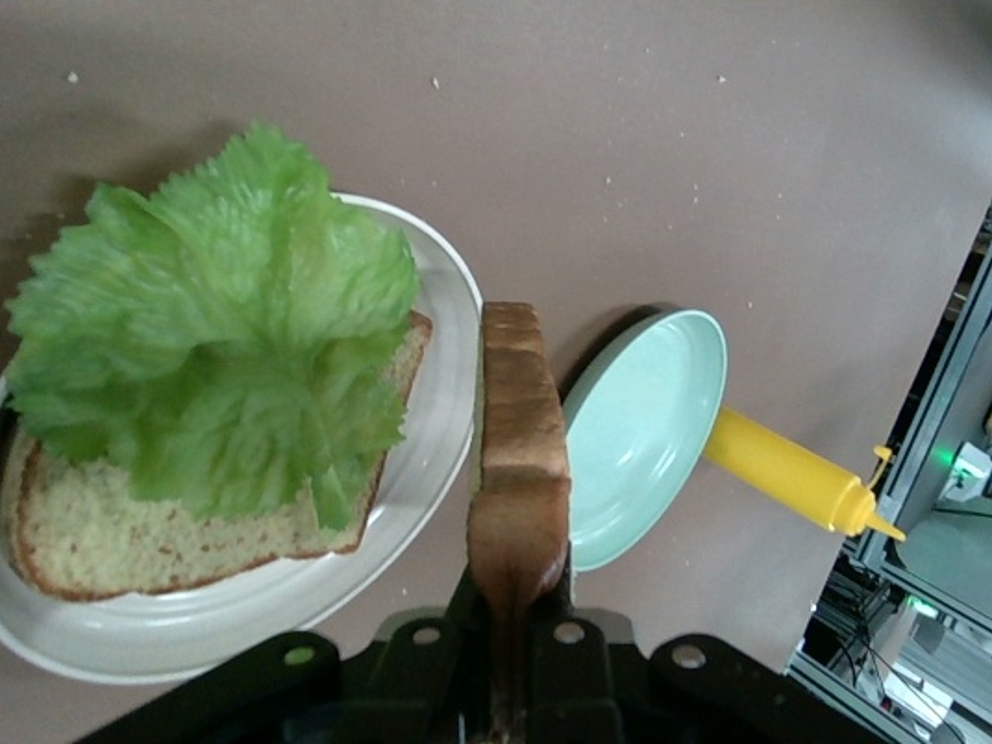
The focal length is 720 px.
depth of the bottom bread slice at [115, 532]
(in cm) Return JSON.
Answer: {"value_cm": 24.0}
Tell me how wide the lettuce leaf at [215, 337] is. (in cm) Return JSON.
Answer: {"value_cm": 12.2}
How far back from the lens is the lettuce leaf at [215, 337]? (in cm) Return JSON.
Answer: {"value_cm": 22.7}
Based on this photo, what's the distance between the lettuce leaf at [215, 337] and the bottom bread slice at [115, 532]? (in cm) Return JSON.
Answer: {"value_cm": 7.8}
